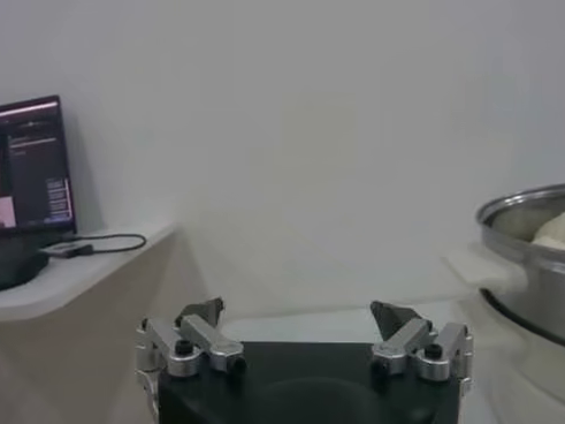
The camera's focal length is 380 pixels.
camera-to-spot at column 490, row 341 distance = 330 mm
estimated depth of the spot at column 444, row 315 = 619 mm
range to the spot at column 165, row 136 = 699 mm
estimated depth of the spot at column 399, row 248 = 671 mm
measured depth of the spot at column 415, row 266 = 673 mm
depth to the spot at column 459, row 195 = 642 mm
